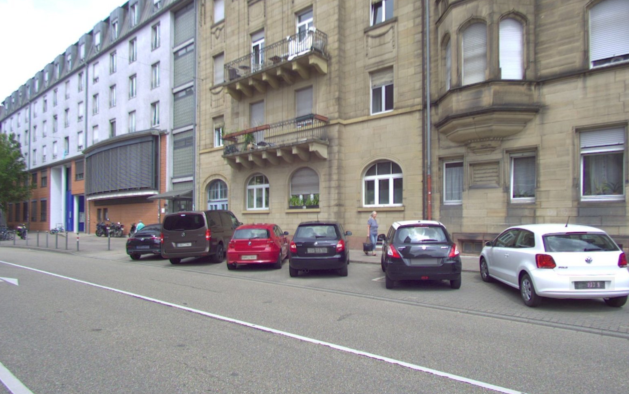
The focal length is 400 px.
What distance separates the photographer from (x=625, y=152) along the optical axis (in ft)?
37.8

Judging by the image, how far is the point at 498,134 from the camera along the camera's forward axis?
1311 centimetres

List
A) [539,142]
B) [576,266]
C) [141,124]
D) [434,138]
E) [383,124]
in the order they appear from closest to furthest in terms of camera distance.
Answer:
[576,266]
[539,142]
[434,138]
[383,124]
[141,124]

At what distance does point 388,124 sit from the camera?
53.3 feet

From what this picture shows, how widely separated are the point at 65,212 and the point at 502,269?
4506 cm

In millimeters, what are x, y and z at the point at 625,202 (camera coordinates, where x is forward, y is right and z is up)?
(11144, 8533, -146)

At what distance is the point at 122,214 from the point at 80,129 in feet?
41.1

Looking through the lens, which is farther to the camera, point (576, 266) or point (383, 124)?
point (383, 124)

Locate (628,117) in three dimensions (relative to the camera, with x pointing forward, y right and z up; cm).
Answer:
(1122, 863, 211)

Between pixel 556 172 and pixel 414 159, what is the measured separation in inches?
187

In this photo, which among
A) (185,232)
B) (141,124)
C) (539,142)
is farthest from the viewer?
(141,124)

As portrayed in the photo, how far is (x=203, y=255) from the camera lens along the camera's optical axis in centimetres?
1369

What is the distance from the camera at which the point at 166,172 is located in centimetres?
2763

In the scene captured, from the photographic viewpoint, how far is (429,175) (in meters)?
14.9

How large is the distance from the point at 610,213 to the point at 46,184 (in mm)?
50348

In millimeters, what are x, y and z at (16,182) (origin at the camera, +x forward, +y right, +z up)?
(43191, -31814, 1472)

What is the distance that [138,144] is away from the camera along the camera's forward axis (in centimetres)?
2890

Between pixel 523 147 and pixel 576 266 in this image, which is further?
pixel 523 147

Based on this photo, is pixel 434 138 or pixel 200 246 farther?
pixel 434 138

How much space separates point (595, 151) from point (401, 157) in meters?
6.19

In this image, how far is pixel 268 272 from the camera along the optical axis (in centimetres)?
1237

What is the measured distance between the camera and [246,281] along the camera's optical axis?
437 inches

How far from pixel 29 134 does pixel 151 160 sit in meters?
27.5
